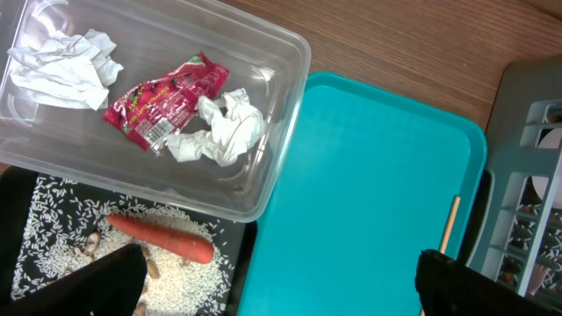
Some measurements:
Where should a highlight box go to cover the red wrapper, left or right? Left
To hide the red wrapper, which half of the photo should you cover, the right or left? Left
